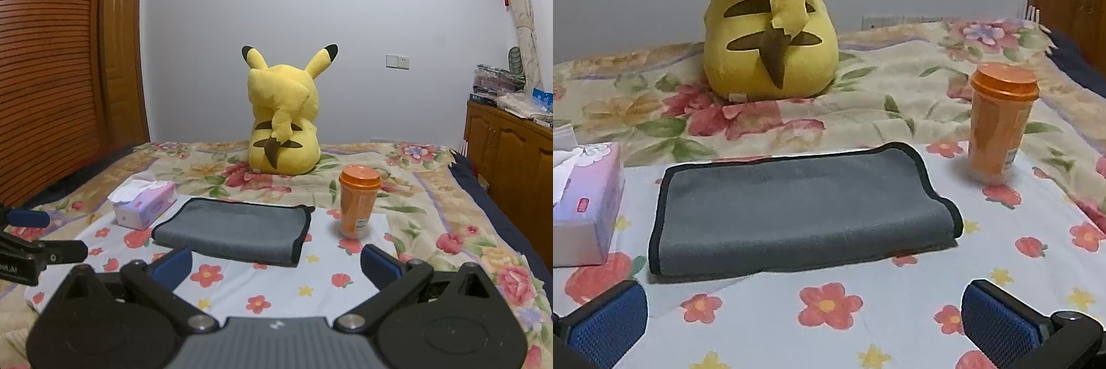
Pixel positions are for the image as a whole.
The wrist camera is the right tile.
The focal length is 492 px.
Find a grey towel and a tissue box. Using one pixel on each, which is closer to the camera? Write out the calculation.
Grey towel: pixel (804, 212), depth ≈ 50.6 cm
Tissue box: pixel (566, 207), depth ≈ 43.0 cm
Comparison: 43.0 < 50.6
Closer: tissue box
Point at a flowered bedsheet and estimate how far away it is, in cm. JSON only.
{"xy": [837, 349], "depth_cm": 37.3}
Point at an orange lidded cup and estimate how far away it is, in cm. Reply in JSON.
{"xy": [1000, 125], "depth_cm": 53.9}
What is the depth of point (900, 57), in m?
1.013
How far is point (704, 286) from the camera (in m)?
0.430
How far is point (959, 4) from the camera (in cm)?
192.4
